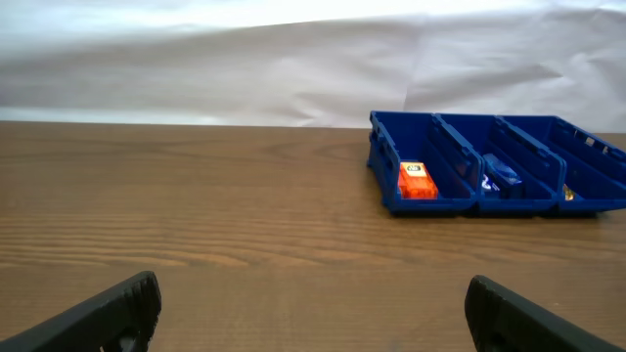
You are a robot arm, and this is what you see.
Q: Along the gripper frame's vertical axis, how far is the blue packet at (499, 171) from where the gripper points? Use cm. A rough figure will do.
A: Down: 11cm.
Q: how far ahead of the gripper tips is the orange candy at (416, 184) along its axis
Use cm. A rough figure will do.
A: Around 29cm.
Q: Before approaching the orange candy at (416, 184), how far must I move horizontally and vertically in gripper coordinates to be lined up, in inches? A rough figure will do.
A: Right: 5in, down: 4in.
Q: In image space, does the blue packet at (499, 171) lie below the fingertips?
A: No.
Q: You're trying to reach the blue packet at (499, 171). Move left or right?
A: Right.
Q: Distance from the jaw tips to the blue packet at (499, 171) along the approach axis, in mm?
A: Around 328mm.
